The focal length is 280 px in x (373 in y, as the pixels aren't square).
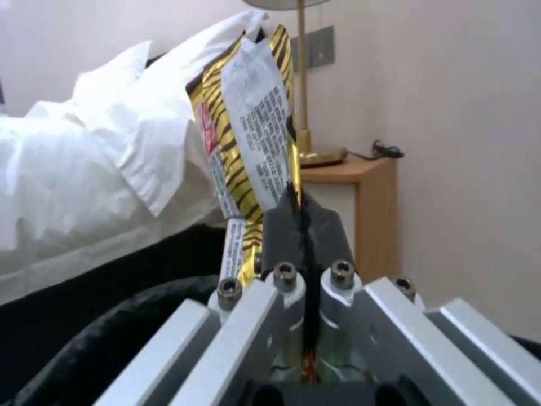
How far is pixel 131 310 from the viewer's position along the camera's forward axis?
0.22 meters

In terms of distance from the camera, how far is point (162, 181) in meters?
0.61

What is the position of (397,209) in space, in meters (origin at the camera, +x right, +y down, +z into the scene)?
(0.371, 0.011, 0.802)

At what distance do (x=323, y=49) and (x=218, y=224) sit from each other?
593 mm

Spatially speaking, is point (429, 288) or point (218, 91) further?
point (429, 288)

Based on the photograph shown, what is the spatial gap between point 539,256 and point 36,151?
1149 millimetres

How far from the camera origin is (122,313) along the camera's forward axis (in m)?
0.22

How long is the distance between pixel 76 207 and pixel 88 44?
174.3 centimetres

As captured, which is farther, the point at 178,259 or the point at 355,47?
the point at 355,47

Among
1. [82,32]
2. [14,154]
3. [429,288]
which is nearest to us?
[14,154]

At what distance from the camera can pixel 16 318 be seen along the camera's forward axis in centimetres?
49.8

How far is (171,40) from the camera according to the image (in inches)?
55.11

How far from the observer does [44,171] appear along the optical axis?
0.50 m

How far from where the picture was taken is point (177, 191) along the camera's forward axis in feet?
2.01

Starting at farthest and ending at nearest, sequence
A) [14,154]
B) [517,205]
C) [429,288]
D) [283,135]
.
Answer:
[429,288] > [517,205] > [14,154] > [283,135]

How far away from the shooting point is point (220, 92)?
0.535 feet

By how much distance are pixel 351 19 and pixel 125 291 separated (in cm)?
91.3

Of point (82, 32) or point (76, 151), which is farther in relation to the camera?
point (82, 32)

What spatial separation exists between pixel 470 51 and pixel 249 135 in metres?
0.85

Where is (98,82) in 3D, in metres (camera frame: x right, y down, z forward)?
(-0.913, -0.487, 1.441)

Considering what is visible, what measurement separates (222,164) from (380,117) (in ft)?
2.77

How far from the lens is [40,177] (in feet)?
1.61

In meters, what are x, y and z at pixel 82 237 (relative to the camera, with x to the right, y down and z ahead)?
(-0.369, 0.049, 0.535)
